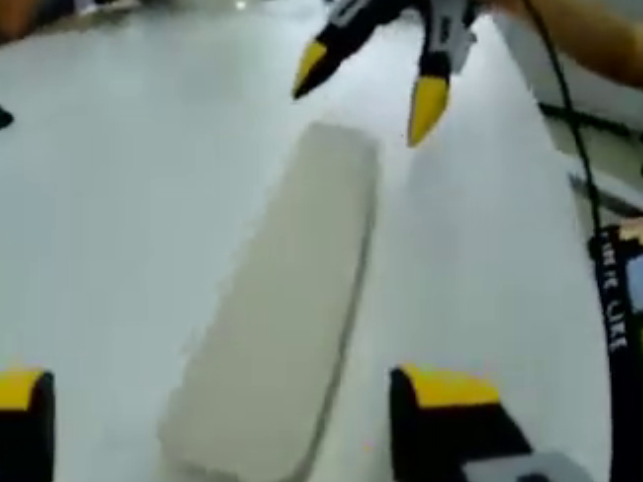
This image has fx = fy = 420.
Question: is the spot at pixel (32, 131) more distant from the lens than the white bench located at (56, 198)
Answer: Yep.

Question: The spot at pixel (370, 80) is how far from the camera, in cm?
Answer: 44.8

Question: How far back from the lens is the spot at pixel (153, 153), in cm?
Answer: 32.1

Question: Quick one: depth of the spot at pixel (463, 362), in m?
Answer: 0.188

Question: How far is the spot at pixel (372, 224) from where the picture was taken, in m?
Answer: 0.261

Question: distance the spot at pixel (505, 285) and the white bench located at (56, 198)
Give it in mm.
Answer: 319

